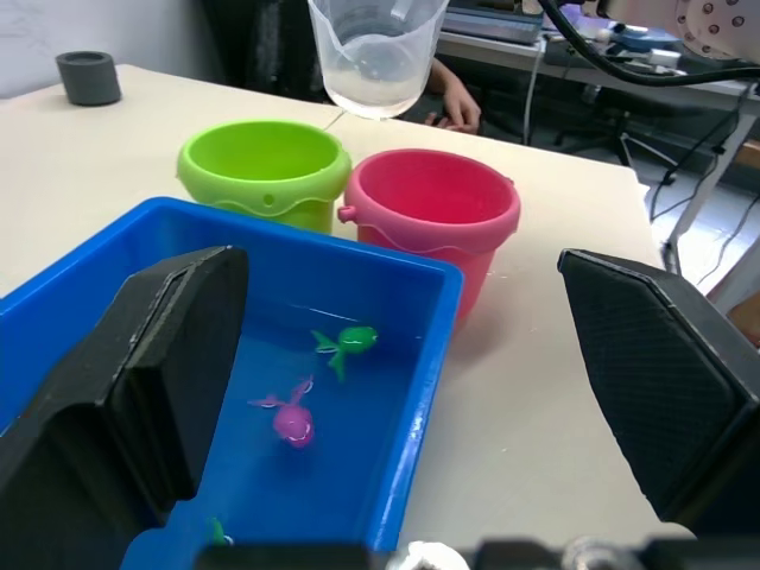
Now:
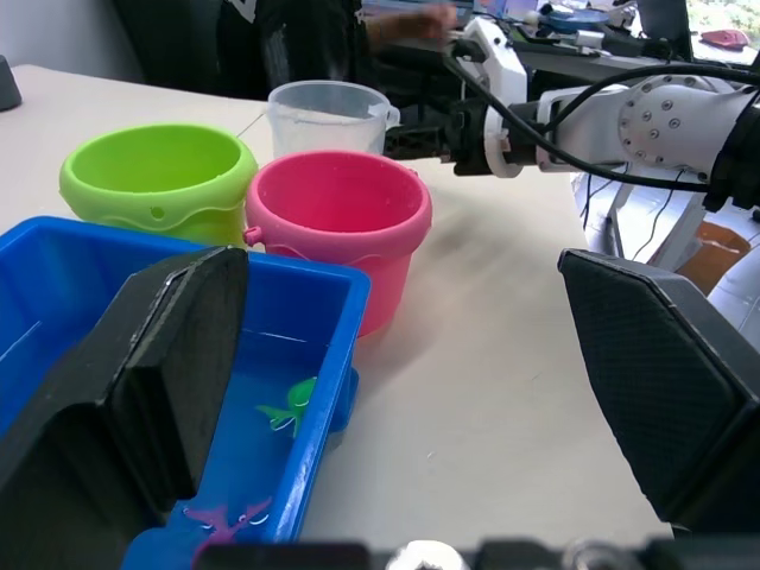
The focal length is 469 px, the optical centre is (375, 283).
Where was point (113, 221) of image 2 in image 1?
[225, 205]
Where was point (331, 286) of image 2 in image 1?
[425, 278]
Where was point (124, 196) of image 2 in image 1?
[237, 182]
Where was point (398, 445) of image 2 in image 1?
[475, 435]
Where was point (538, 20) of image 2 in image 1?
[609, 38]
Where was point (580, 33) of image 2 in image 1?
[653, 52]
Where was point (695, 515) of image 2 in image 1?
on the gripper
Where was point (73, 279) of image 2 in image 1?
hidden
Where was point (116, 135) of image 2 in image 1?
[227, 128]
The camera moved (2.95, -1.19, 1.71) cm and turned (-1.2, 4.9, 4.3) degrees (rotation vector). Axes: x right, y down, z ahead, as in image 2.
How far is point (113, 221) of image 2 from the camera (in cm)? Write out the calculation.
Match in image 1: (225, 205)
Lens distortion: small
With the camera's turn undone = (225, 205) rotated by (1.2, -4.9, -4.3) degrees = (173, 206)
Shift in x = 173 - 113 = 60 px
Pixels from centre = 173 - 375 = -202 px
Depth = (focal length · move right - pixels from centre · move ahead) / shift = (469 · 2.95 - (-202) · 1.71) / 60 = (1383.55 - (-345.42)) / 60 = 1728.97 / 60 = 28.8 cm
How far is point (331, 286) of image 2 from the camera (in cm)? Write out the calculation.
Match in image 1: (425, 278)
Lens distortion: small
With the camera's turn undone = (425, 278) rotated by (1.2, -4.9, -4.3) degrees = (384, 266)
Shift in x = 384 - 331 = 53 px
Pixels from centre = 384 - 375 = 9 px
Depth = (focal length · move right - pixels from centre · move ahead) / shift = (469 · 2.95 - 9 · 1.71) / 53 = (1383.55 - 15.39) / 53 = 1368.16 / 53 = 25.8 cm
